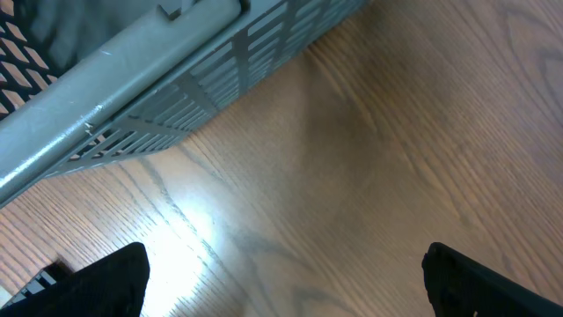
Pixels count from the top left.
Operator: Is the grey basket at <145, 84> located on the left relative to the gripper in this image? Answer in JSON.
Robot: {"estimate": true}
